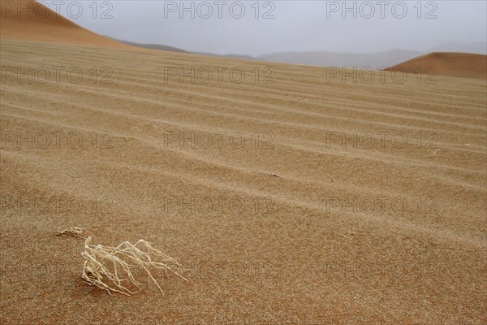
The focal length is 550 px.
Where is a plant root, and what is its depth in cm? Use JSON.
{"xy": [123, 265], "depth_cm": 107.7}
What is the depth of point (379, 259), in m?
1.229
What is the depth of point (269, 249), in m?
1.237
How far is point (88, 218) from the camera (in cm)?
133.5
